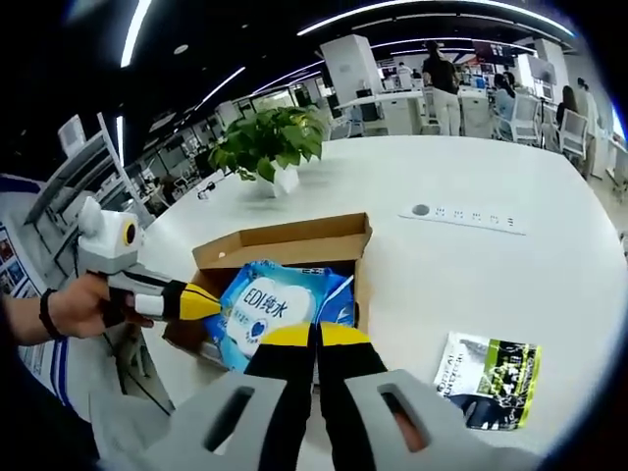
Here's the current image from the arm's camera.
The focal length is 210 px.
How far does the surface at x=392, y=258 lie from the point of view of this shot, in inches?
13.3 inches.

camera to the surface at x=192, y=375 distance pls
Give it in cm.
25.6 centimeters.

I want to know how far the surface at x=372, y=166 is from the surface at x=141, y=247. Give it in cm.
128.2 centimeters.

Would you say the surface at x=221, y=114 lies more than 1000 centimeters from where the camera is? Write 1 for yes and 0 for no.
0

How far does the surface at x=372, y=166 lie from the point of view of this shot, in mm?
641 millimeters.

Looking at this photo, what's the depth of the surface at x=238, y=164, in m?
0.561 meters.

